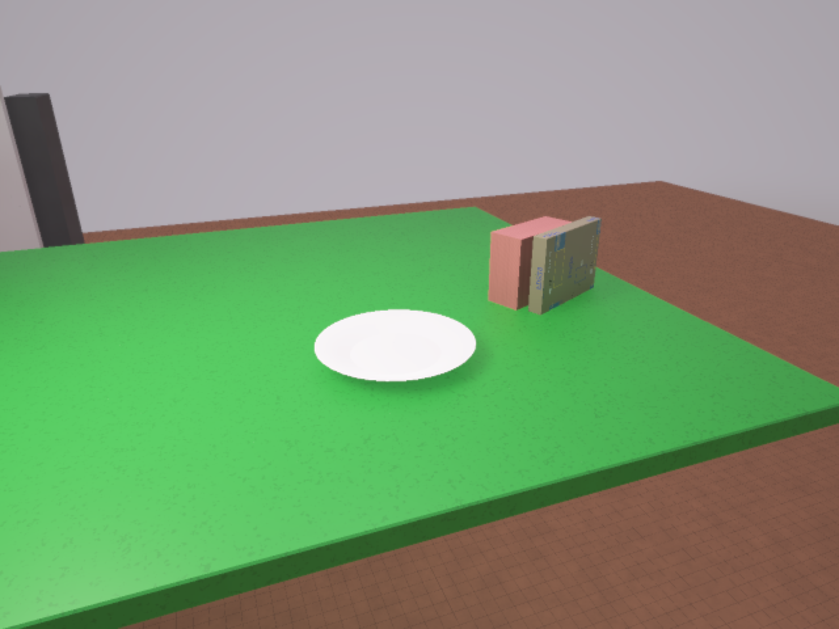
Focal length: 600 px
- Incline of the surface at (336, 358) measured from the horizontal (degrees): 21
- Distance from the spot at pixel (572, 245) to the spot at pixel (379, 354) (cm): 36.0
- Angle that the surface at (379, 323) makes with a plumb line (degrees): 68
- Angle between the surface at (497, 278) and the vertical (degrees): 0
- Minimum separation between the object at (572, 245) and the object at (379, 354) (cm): 14.3
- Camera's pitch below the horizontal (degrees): 23
